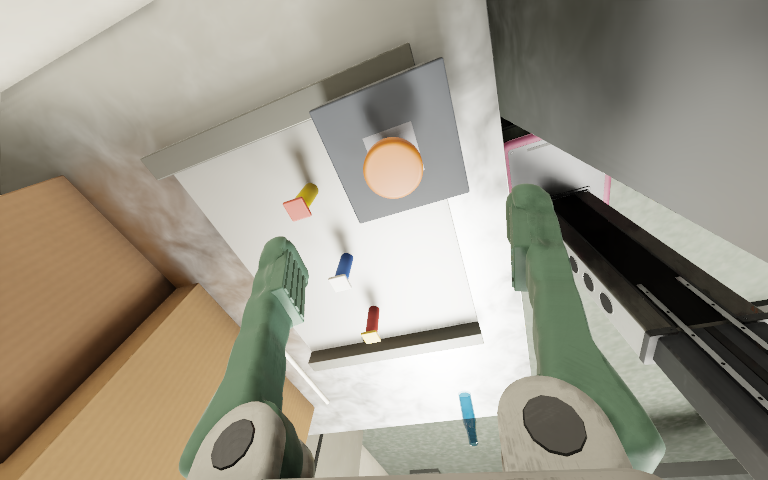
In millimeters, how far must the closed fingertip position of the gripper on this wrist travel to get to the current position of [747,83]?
206

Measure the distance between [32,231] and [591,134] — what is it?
2.204 feet

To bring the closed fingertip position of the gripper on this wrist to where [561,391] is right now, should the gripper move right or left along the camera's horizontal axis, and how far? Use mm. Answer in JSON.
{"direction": "right", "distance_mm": 27}

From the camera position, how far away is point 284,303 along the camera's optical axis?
0.110 meters

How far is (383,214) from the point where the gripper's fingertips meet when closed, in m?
0.158

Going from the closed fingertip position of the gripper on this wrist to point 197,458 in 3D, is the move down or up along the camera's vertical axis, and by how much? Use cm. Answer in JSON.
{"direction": "down", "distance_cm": 4.8}

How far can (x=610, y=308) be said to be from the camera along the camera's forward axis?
694 mm

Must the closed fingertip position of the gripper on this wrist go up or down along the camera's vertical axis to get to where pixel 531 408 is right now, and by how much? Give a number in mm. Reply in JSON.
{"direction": "down", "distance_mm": 32}

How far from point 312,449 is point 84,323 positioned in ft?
7.095

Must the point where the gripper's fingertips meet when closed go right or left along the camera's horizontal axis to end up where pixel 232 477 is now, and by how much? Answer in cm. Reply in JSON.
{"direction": "left", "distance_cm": 3.6}

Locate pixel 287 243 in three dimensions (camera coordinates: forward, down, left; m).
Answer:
(0.133, 0.002, 0.047)

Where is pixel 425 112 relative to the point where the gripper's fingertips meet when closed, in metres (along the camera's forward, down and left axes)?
(0.099, -0.108, -0.029)

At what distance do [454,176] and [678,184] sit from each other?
0.165m

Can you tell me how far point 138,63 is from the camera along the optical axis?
30.6 centimetres

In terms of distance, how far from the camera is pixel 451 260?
1.379 ft

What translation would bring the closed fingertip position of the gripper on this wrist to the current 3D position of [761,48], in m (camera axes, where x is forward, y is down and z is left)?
(0.002, -0.094, -0.183)

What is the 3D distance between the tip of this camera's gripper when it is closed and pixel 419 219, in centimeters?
25.4

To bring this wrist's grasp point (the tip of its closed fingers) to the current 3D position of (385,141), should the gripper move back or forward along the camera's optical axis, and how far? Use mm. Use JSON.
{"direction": "forward", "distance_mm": 69}

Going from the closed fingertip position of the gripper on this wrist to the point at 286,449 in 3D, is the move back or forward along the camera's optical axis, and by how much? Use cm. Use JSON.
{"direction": "back", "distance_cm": 7.3}

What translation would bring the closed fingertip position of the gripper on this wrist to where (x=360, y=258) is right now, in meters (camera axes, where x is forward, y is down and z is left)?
(0.292, 0.031, 0.043)
